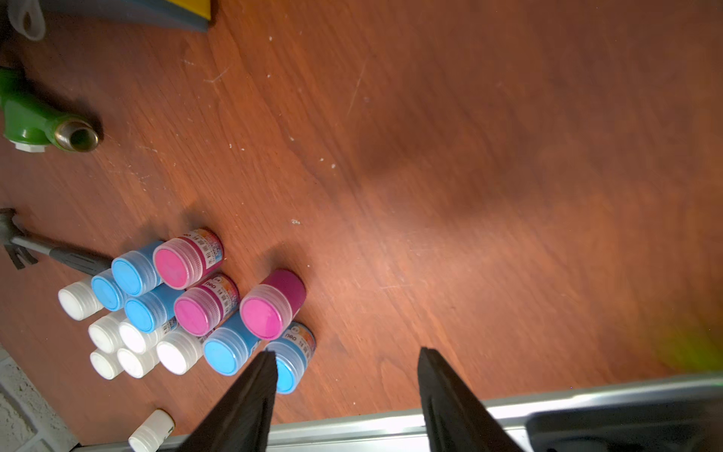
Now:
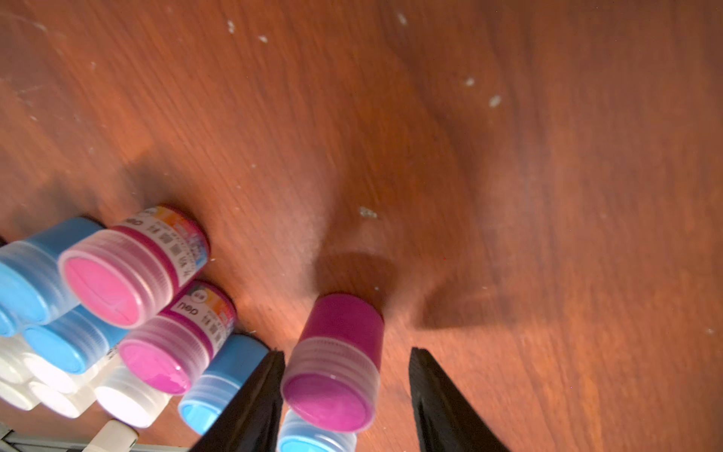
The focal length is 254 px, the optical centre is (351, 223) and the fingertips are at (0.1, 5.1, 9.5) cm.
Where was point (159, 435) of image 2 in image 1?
[189, 421]
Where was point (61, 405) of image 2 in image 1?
[134, 367]
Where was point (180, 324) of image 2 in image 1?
[207, 292]
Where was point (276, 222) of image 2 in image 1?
[255, 232]
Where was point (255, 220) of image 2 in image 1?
[245, 231]
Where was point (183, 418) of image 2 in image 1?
[208, 359]
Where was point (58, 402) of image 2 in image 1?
[132, 364]
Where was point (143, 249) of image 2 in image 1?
[190, 246]
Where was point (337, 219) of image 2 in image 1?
[282, 226]
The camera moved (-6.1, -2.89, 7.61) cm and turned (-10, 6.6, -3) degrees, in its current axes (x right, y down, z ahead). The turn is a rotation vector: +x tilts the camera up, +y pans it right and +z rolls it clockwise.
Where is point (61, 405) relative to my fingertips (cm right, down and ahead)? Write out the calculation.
Same point in image 1: (134, 367)
Lens distortion: small
Corrected for the turn = (134, 367) rotated by (10, -6.6, 3) degrees = (92, 313)
Parallax in y = 313 - 405 = -92 px
Pixels from centre = 313 - 223 = 90 px
Depth = (focal length × move down - pixels from centre × move ahead) / parallax = (254 × (-2.89) - 90 × 7.61) / (-92) = (-734.06 - 684.9) / (-92) = -1418.96 / (-92) = 15.4 cm
Right of the camera ≈ -17.7 cm
Down from the camera ≈ 10.4 cm
Offset = (right, down, depth) - fingertips = (-17.7, 10.4, 15.4) - (0.1, 5.1, 9.5) = (-17.8, 5.3, 5.9) cm
Would closing now pinch that exact spot? no
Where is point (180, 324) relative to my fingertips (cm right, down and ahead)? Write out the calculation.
Same point in image 1: (207, 292)
Lens distortion: small
Corrected for the turn = (207, 292) rotated by (10, -6.6, 3) degrees = (168, 241)
Parallax in y = 241 - 324 = -83 px
Pixels from centre = 241 - 223 = 18 px
Depth = (focal length × move down - pixels from centre × move ahead) / parallax = (254 × (-2.89) - 18 × 7.61) / (-83) = (-734.06 - 136.98) / (-83) = -871.04 / (-83) = 10.5 cm
Right of the camera ≈ -7.1 cm
Down from the camera ≈ 3.9 cm
Offset = (right, down, depth) - fingertips = (-7.1, 3.9, 10.5) - (0.1, 5.1, 9.5) = (-7.2, -1.2, 1.0) cm
Would closing now pinch that exact spot? no
